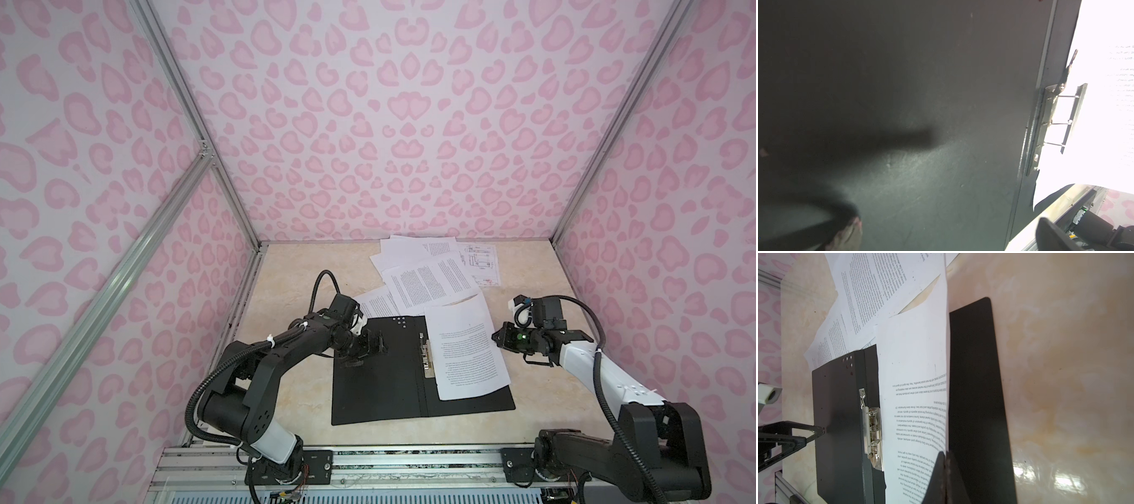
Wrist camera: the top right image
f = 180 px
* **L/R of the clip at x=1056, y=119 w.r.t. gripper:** right
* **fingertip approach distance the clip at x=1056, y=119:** 0.122 m
